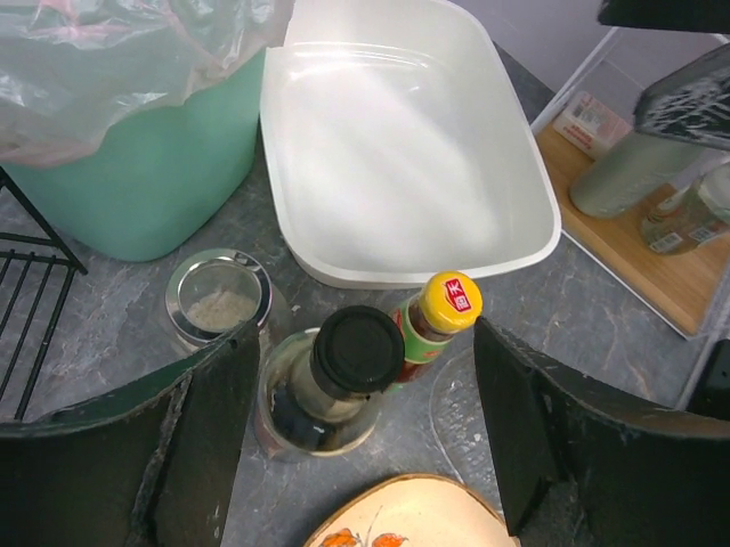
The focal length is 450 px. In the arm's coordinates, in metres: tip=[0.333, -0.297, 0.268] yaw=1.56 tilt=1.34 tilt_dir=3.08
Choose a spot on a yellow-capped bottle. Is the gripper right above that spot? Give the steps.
Yellow-capped bottle: pixel (447, 307)
Spot straight below the gripper: (362, 337)
Offset right in the image: about 0.059 m
Offset up in the image: about 0.041 m
Image right, in the arm's axes = (cos(yaw), sin(yaw)) = (cos(1.56), sin(1.56)) = (0.011, 1.000)
Image up, in the arm's axes = (-sin(yaw), cos(yaw)) = (-1.000, 0.011)
Move = offset right * image right + offset up * image up = 0.059 * (0.011, 1.000) + 0.041 * (-1.000, 0.011) = (-0.040, 0.059) m
Target = tip + move = (0.333, -0.297) + (-0.040, 0.059) = (0.293, -0.238) m
Length of the move = sqrt((-0.040)^2 + 0.059^2) = 0.071 m
Lined up (within 0.02 m)? 0.071 >= 0.02, so no
